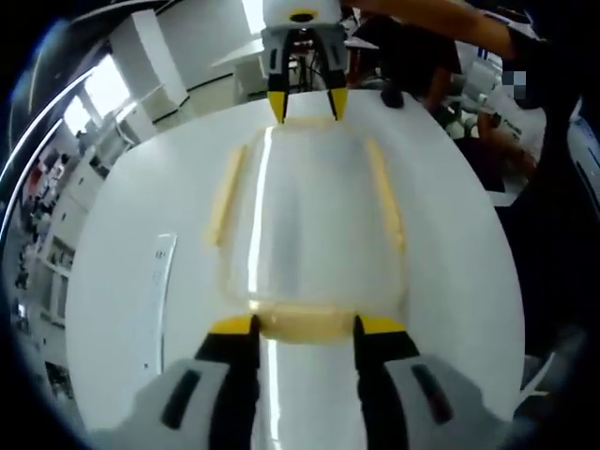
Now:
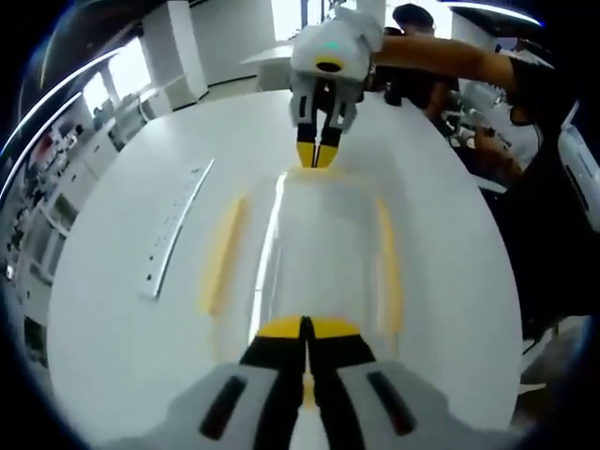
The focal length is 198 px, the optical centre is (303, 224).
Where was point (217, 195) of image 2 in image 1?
[188, 298]
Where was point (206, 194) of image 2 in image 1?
[176, 294]
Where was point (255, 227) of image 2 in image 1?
hidden
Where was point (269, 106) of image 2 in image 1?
[237, 131]
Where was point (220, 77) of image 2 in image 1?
[198, 80]
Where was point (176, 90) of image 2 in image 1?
[155, 101]
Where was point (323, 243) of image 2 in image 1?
[316, 370]
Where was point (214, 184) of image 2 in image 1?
[181, 279]
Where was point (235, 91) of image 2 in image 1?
[216, 92]
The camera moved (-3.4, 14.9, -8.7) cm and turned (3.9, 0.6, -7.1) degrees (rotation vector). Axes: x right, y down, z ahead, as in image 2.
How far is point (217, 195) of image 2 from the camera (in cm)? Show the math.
Match in image 1: (188, 298)
Lens distortion: too large to triangulate
Depth ≈ 31.3 cm
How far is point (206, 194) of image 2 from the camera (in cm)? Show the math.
Match in image 1: (176, 294)
Lens distortion: too large to triangulate
Depth ≈ 31.7 cm
